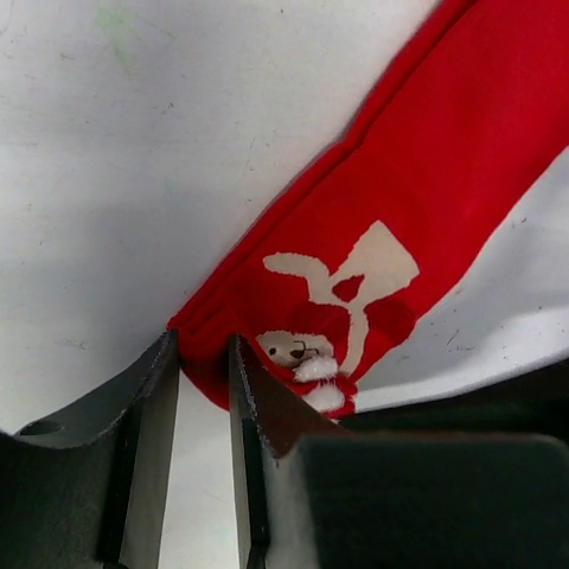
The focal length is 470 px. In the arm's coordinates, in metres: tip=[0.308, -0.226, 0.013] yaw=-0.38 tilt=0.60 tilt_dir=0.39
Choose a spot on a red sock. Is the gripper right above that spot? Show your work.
Red sock: at (492, 88)
Spot straight below the gripper: (199, 338)
Gap right in the picture ≈ 0.101 m
Gap up in the picture ≈ 0.074 m
Picture right, in the arm's axes = (cos(yaw), sin(yaw)) = (cos(-0.38), sin(-0.38)) = (0.929, -0.371)
Picture up, in the arm's axes = (-sin(yaw), cos(yaw)) = (0.371, 0.929)
Move = gap right × picture right + gap up × picture up = 0.101 × (0.929, -0.371) + 0.074 × (0.371, 0.929) = (0.121, 0.031) m
Goal = tip + move = (0.308, -0.226) + (0.121, 0.031) = (0.429, -0.195) m
Distance to move = √(0.121² + 0.031²) = 0.125 m
Lined up (within 0.02 m)? 0.125 ≥ 0.02, so no
